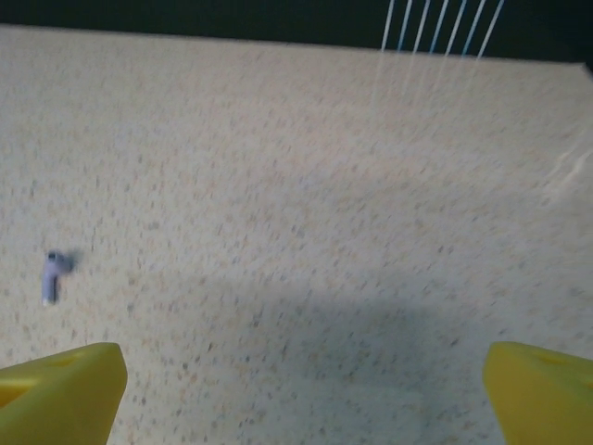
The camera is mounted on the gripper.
Prompt: What is the distance between the camera and pixel (69, 188)?
Response: Around 27.1cm.

Prompt: How far is pixel (173, 408) located from pixel (406, 181)?
Response: Around 21.8cm.

Prompt: Pixel (252, 222) is how far from the camera?
Response: Around 25.3cm.

Prompt: At what distance from the camera does pixel (346, 216) appear?
Response: Around 25.9cm.

Prompt: Give the depth of pixel (524, 38) relative to the camera.
Response: Around 39.4cm.

Prompt: Report the depth value at pixel (560, 71).
Response: Around 39.7cm.

